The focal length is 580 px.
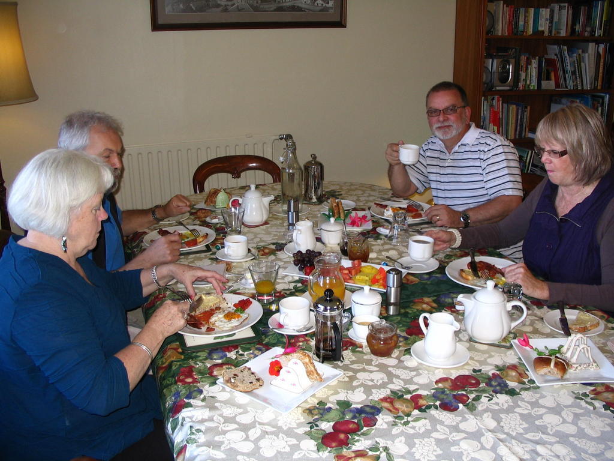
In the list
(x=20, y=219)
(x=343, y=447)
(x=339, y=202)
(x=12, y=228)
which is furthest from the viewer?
(x=12, y=228)

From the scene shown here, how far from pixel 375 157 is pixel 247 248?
2.53 m

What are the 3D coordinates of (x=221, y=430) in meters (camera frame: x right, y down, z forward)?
(-0.17, 0.41, 1.17)

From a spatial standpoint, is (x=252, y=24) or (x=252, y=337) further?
(x=252, y=24)

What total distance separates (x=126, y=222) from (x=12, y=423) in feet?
3.87

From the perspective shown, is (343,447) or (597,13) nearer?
(343,447)

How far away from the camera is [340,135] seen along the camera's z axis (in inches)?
168

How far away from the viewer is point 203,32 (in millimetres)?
3693

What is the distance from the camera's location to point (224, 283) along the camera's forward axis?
72.9 inches

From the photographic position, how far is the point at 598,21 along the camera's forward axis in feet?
14.5

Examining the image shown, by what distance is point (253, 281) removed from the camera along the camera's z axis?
1.77m

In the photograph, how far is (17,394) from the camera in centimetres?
136

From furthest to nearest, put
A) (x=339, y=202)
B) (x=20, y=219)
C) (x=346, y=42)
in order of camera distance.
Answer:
(x=346, y=42) > (x=339, y=202) > (x=20, y=219)

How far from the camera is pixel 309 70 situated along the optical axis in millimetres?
4031

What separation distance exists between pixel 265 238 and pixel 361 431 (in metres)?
1.23

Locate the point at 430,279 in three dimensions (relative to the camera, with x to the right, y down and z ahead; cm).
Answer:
(40, 16, 188)

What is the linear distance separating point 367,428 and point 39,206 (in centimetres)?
89

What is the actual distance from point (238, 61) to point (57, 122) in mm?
1206

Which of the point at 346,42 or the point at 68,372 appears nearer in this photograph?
the point at 68,372

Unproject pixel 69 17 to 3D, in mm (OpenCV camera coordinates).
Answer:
(-1387, -1243, 3369)

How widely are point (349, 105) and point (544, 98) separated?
1691 millimetres

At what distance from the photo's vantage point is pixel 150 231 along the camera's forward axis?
2.42 m

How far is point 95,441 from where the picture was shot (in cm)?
146
